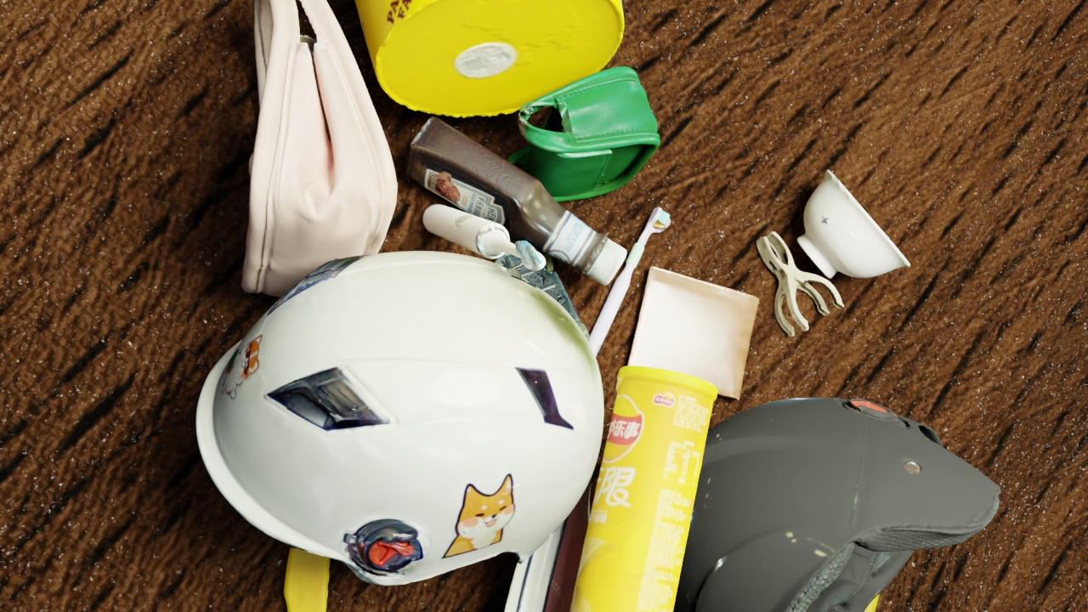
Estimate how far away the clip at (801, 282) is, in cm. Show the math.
Endpoints: (756, 243), (809, 329)
Real span ≈ 9.8 cm
Span in pixels = √((809 - 756)² + (329 - 243)²) = 101 px
Focal length ≈ 780 px
Distance from the camera = focal length · real span / span in pixels = 780 · 9.8 / 101 = 75.7 cm
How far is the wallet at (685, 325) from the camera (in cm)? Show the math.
Endpoints: (638, 317), (748, 350)
Real span ≈ 10.7 cm
Span in pixels = √((748 - 638)² + (350 - 317)²) = 115 px
Distance from the camera = focal length · real span / span in pixels = 780 · 10.7 / 115 = 72.6 cm
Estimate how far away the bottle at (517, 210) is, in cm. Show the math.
Endpoints: (412, 141), (619, 269)
Real span ≈ 20.3 cm
Span in pixels = √((619 - 412)² + (269 - 141)²) = 243 px
Distance from the camera = focal length · real span / span in pixels = 780 · 20.3 / 243 = 65.2 cm
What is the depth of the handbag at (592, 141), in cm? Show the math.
Endpoints: (508, 160), (647, 99)
Real span ≈ 12.8 cm
Span in pixels = √((647 - 508)² + (160 - 99)²) = 152 px
Distance from the camera = focal length · real span / span in pixels = 780 · 12.8 / 152 = 65.7 cm
